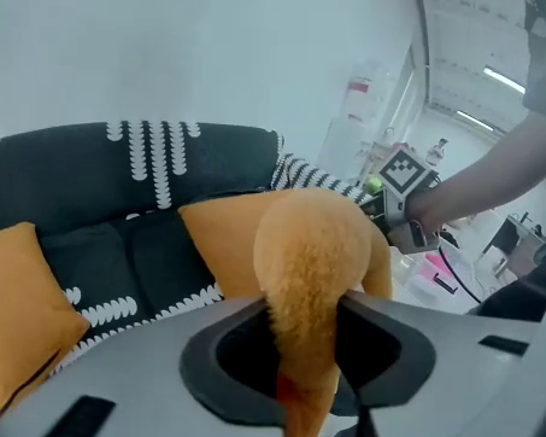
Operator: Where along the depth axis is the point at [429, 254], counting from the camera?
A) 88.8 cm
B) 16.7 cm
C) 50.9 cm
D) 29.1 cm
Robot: A) 88.8 cm
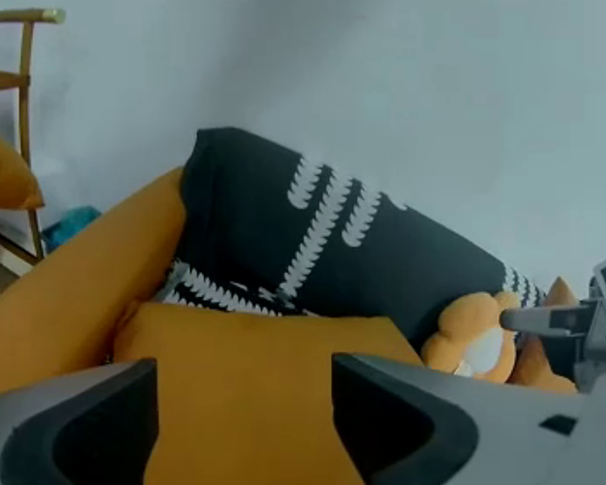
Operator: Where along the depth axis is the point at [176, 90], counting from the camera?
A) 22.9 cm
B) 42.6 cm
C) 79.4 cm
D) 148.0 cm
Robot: B) 42.6 cm
